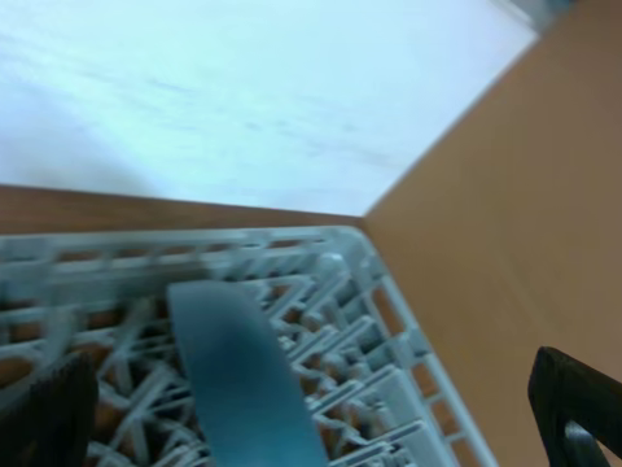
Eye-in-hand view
Question: am i right that the spot at (613, 361) is further from camera than the spot at (490, 56)
A: Yes
B: No
Answer: B

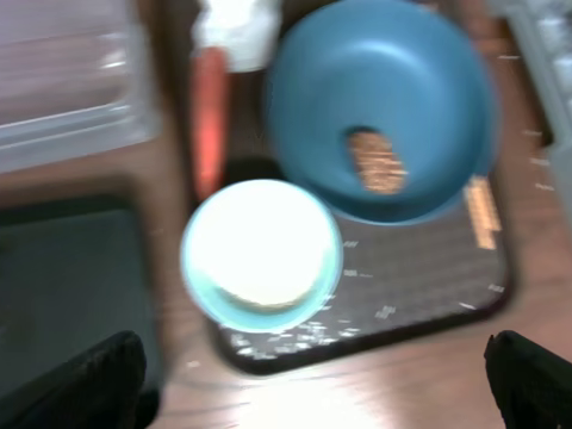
Question: am i right that the spot at (558, 173) is further from camera than the spot at (60, 392)
A: Yes
B: No
Answer: A

